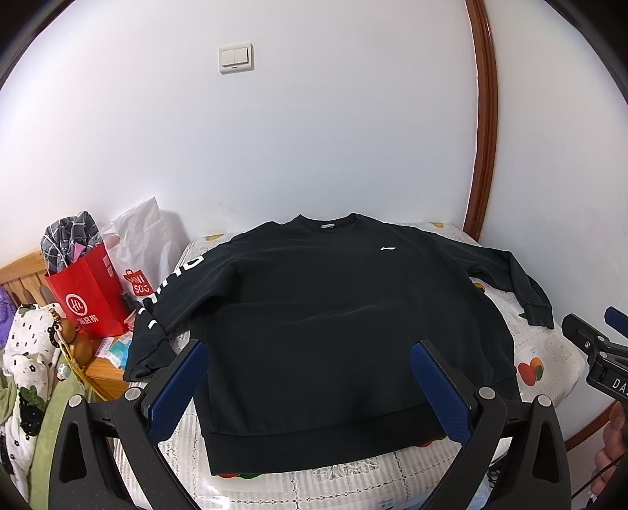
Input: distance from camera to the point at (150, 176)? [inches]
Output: 22.5 inches.
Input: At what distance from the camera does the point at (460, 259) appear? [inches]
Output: 19.9 inches.
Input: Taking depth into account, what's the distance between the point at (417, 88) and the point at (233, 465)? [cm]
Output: 94.0 centimeters.
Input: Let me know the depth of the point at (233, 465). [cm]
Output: 20.6 centimeters.
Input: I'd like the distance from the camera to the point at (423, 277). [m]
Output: 0.489 meters.
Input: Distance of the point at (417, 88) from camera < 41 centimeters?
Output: Nope.
